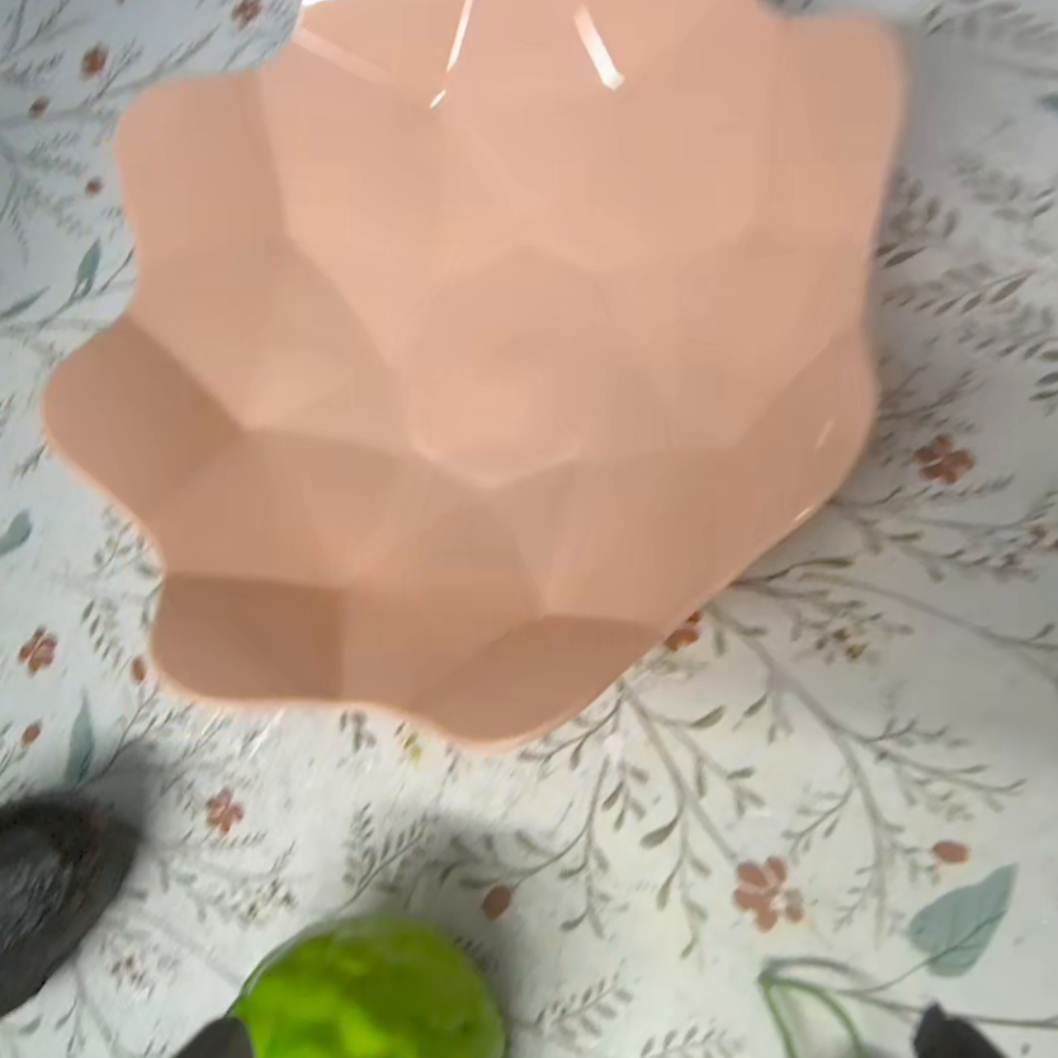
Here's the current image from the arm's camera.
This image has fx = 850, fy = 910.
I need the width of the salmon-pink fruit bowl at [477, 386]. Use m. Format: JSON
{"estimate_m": 0.234}
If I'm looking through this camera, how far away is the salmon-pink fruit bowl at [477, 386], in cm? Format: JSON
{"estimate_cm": 29.2}
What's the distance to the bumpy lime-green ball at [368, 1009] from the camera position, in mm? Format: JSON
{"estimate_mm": 198}
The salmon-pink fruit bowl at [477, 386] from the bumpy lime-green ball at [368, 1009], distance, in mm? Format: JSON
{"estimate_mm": 182}
